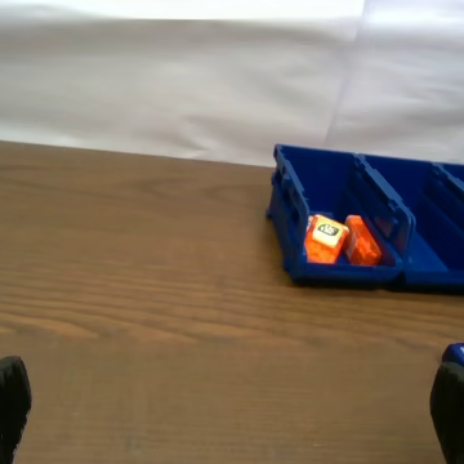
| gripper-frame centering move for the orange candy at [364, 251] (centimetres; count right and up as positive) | [+12, -12] |
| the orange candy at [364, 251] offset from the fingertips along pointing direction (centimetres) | 28 |
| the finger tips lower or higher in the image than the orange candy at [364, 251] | lower |
